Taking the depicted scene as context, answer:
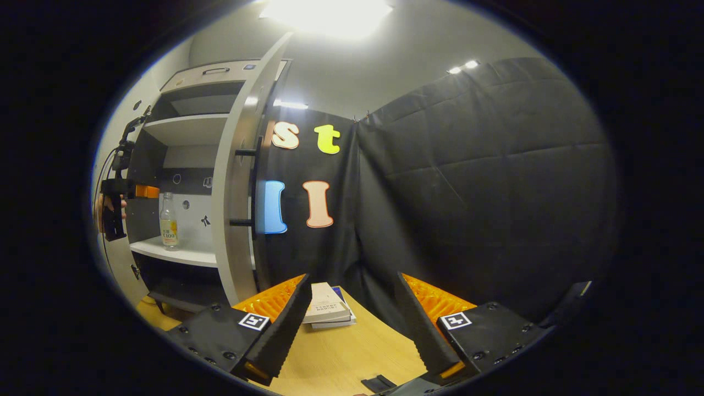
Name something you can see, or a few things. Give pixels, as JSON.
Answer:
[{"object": "wooden table", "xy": [340, 358]}, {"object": "bottle", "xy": [168, 220]}]

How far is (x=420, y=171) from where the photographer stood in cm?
81.0

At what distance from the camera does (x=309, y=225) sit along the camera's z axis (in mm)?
1017

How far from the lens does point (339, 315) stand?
1.708ft

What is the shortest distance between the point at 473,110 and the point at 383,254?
98.2cm

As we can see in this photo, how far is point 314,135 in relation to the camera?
1.139 m

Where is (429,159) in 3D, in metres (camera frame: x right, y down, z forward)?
(0.374, -0.234, 0.764)

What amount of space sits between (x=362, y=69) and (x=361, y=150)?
4.760ft

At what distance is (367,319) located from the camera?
582mm

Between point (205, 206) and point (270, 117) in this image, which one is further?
point (205, 206)

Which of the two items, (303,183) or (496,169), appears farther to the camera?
(303,183)

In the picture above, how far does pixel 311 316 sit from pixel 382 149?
41.76 inches

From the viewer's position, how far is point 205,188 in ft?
1.810

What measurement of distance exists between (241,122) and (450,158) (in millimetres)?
773

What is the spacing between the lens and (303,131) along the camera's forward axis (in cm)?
109.9

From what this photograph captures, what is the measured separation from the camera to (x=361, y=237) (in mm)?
1120

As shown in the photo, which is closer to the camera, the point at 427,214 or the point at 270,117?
the point at 270,117

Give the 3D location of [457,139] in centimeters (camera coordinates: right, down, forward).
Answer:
(47.0, -31.3, 63.4)
